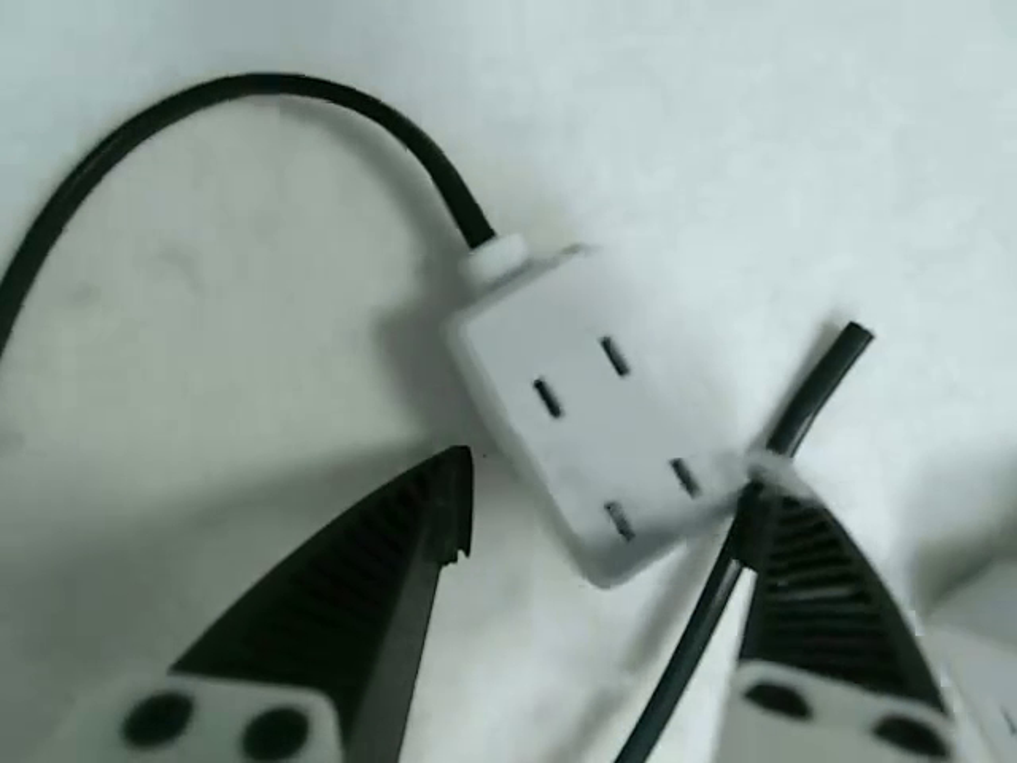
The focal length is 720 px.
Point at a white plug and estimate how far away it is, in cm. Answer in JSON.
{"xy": [560, 353], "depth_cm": 11.8}
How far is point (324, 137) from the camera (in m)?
0.133
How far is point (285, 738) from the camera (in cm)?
7.1
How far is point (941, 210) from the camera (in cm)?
14.1
